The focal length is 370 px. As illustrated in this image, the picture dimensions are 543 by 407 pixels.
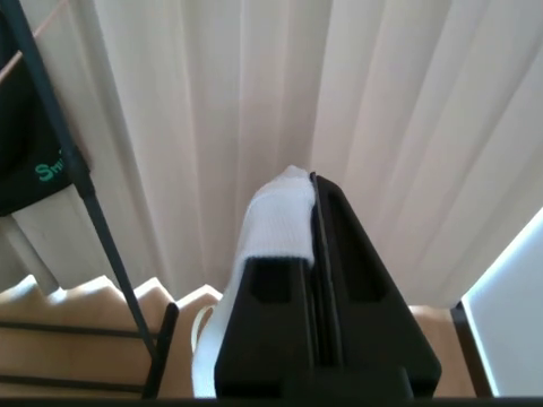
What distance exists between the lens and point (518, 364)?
100.9cm

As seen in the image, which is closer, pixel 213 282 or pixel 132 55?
pixel 132 55

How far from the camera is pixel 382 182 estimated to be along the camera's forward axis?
2.989 feet

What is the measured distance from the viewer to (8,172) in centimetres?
73.1

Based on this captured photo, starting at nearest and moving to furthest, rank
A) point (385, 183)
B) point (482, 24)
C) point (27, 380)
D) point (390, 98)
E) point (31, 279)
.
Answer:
point (482, 24) < point (390, 98) < point (385, 183) < point (27, 380) < point (31, 279)

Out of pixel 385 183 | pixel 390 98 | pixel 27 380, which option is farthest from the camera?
pixel 27 380

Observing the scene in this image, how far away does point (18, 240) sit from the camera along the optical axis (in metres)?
1.072

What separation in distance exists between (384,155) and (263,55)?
1.168ft

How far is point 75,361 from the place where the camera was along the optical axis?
3.817 ft

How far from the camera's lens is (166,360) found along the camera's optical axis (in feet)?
3.888

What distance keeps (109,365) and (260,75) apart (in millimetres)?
1009

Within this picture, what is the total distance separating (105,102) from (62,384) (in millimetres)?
862

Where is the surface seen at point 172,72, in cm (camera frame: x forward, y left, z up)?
(75.9, 20.3, 26.9)

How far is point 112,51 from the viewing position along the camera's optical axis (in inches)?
26.42

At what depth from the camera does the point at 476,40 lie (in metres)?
0.647

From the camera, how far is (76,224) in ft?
3.592

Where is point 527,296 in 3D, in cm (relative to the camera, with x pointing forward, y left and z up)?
(99.7, -70.5, -25.7)

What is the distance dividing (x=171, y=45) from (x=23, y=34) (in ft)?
1.057

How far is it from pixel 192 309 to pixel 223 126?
763 millimetres

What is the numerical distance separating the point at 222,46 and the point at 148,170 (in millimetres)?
354

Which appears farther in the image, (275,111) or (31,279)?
(31,279)

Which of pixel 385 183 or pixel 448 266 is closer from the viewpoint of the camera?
pixel 385 183

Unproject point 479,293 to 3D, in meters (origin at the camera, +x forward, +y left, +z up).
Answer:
(1.219, -0.695, -0.301)
